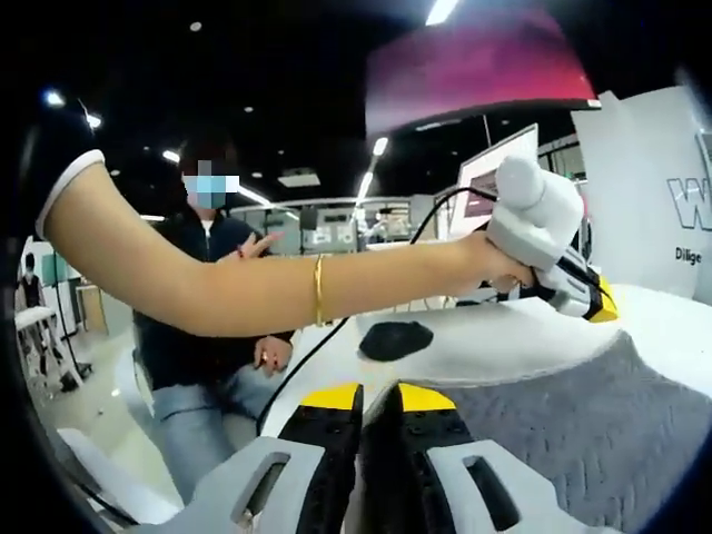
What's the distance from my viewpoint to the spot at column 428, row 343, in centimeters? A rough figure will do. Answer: 44 cm
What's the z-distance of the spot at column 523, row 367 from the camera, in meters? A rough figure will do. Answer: 0.30 m
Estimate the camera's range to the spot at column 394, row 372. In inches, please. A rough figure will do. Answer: 14 in
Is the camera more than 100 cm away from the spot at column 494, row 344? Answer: No
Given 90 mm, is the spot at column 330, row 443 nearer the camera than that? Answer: Yes
